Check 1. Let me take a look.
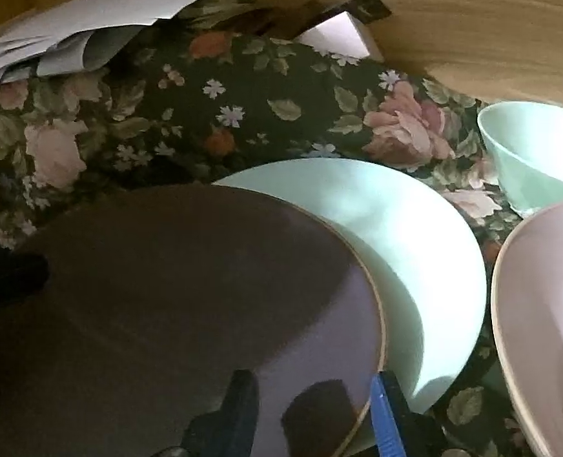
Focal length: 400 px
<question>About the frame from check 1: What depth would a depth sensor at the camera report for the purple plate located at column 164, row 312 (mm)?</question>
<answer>Close to 173 millimetres.</answer>
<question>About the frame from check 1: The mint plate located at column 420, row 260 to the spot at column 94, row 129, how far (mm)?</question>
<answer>Approximately 208 millimetres.</answer>
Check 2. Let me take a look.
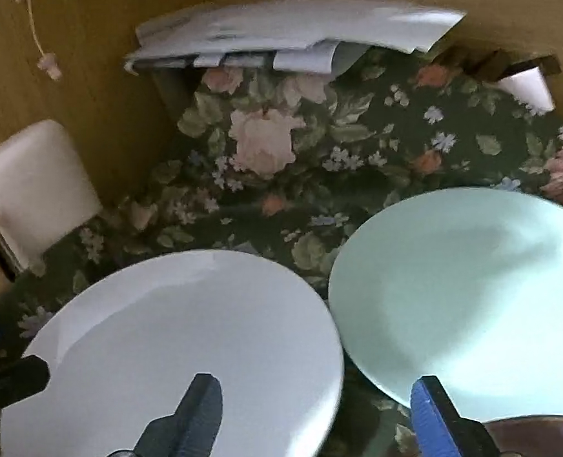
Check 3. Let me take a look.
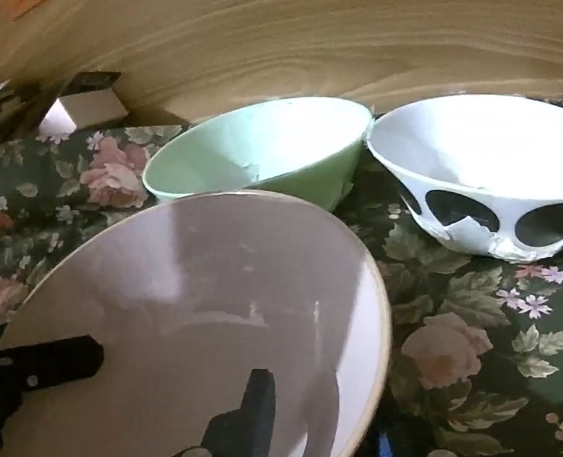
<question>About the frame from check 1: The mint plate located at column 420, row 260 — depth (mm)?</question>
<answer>Around 187 millimetres.</answer>
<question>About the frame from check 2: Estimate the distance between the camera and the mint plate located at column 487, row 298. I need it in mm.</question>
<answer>Estimated at 203 millimetres.</answer>
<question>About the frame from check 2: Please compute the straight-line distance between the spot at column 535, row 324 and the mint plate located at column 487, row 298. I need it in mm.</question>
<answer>About 33 millimetres apart.</answer>
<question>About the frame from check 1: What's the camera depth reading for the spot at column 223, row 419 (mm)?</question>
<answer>Roughly 85 millimetres from the viewpoint.</answer>
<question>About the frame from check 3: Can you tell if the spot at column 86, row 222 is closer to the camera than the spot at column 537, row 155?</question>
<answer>no</answer>
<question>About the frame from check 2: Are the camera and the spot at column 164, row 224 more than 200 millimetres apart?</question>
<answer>yes</answer>
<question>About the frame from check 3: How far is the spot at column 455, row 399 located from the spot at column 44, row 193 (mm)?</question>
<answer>~306 millimetres</answer>
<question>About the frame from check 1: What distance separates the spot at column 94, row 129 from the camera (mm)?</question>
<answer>I'd say 229 millimetres.</answer>
